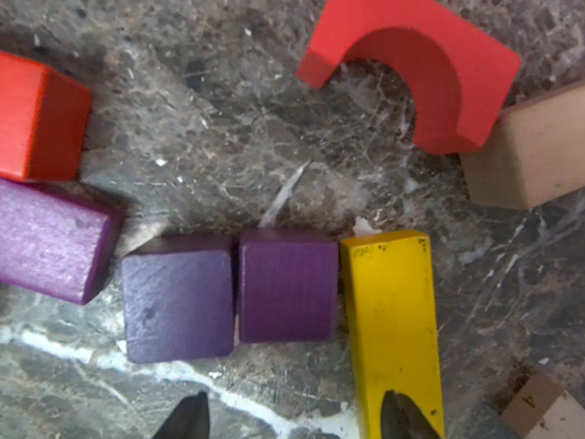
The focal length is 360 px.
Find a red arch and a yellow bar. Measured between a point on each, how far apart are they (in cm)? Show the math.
Red arch: pixel (409, 50), depth ~ 11.5 cm
Yellow bar: pixel (393, 314), depth ~ 12.7 cm
Offset in the image plane ~ 8.2 cm
Depth offset = 12.7 - 11.5 = 1.2 cm
Straight-line distance = sqrt(offset in the image plane**2 + depth offset**2) = sqrt(8.2**2 + 1.2**2) = 8.3 cm
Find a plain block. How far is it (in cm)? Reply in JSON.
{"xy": [570, 132], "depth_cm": 11.4}
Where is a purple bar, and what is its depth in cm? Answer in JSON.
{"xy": [1, 226], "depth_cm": 10.6}
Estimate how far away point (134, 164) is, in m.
0.124
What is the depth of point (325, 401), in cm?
14.3
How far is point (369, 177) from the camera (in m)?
0.136
